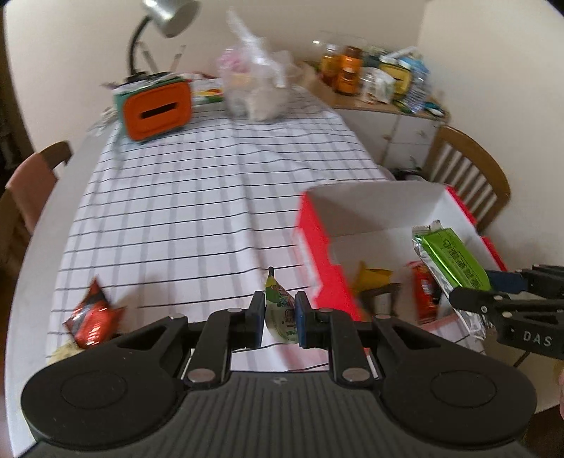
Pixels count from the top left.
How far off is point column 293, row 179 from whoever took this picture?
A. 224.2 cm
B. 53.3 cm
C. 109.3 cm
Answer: B. 53.3 cm
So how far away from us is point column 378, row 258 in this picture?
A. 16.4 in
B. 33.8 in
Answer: A. 16.4 in
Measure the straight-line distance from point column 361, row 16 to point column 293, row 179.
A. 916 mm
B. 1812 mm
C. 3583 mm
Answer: A. 916 mm
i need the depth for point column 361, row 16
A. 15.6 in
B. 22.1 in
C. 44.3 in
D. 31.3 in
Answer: D. 31.3 in
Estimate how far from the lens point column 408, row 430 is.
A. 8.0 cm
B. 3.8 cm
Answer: B. 3.8 cm
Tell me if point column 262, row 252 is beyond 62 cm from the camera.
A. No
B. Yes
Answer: A. No
